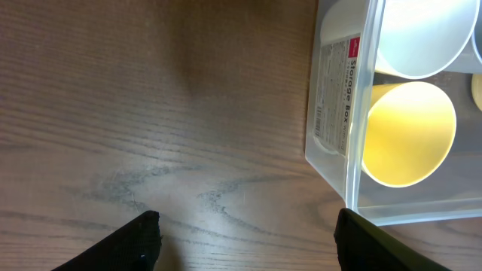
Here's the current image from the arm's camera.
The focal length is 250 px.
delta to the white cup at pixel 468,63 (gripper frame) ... 25 centimeters to the right, 3 centimeters up, 20 centimeters forward
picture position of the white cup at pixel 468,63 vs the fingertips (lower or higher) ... higher
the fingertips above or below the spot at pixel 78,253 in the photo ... above
